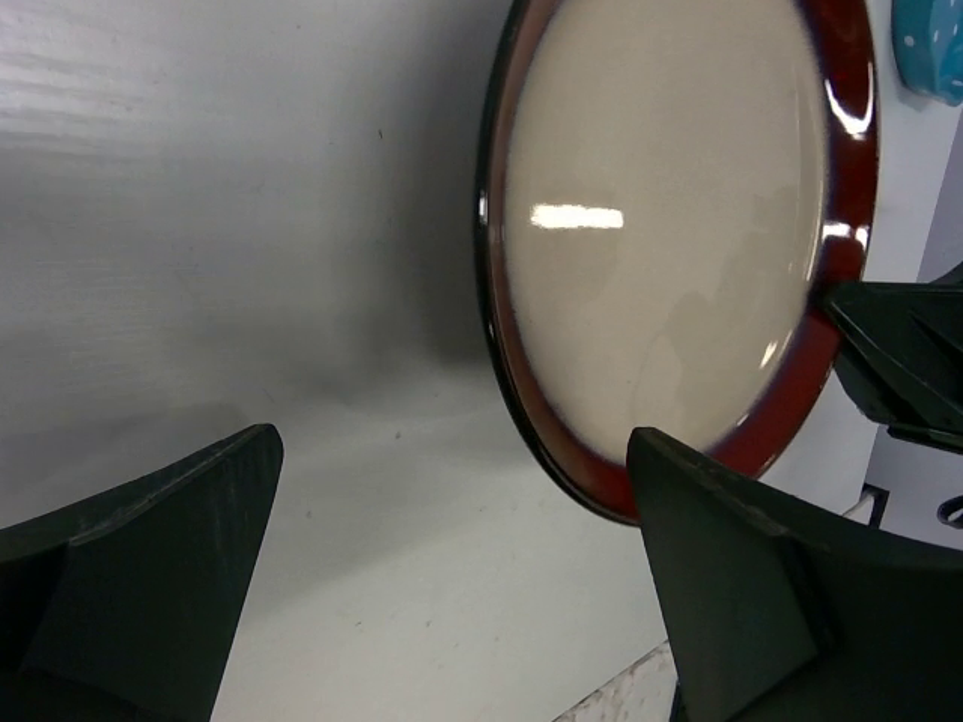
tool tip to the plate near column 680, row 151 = 129 mm
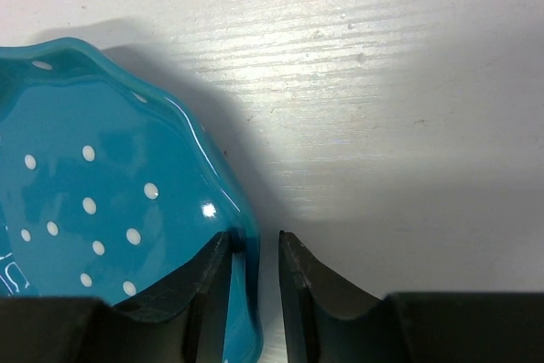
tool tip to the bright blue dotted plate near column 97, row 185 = 78 mm
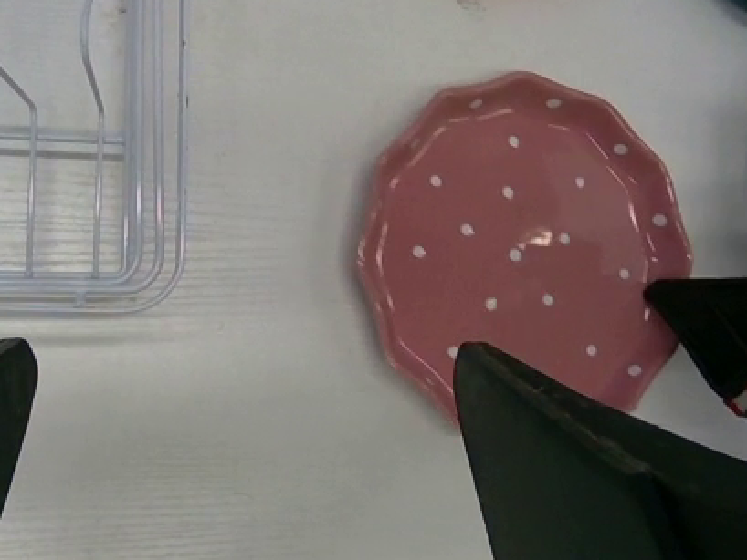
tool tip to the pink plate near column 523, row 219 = 280 mm
